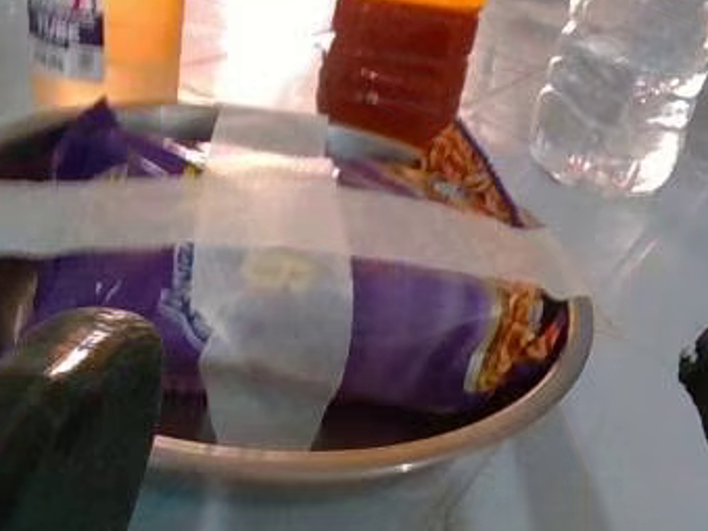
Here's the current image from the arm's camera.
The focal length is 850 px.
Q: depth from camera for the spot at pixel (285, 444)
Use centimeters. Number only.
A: 17.0
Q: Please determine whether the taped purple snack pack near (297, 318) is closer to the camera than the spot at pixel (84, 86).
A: Yes.
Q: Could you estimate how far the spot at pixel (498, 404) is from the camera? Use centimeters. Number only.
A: 18.2
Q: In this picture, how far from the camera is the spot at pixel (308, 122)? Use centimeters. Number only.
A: 25.9
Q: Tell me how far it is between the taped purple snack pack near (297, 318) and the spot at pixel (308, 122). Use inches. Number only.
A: 4.1
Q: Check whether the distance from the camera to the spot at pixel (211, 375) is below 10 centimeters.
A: No.
